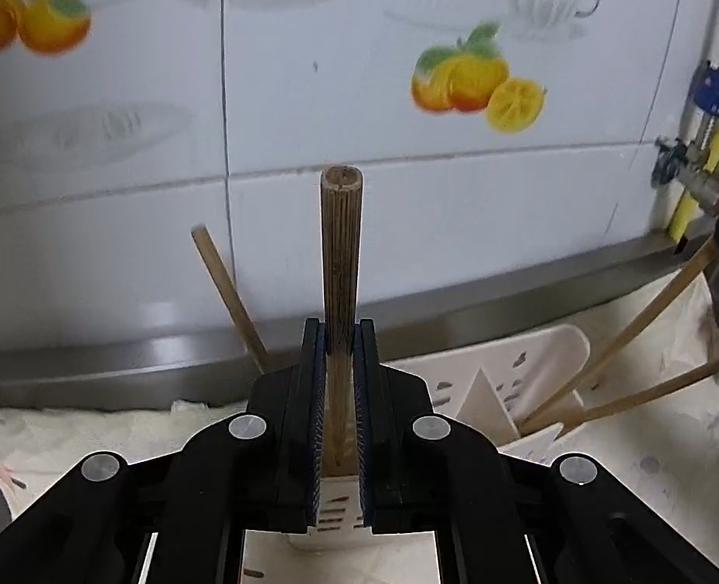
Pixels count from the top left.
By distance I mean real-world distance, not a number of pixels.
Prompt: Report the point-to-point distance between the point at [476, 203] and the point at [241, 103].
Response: 172 millimetres

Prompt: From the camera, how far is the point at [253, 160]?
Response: 233 millimetres

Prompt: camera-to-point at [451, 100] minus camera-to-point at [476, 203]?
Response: -62 millimetres

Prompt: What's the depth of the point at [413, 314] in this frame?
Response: 334 millimetres

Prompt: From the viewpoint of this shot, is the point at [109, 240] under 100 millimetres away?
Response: no

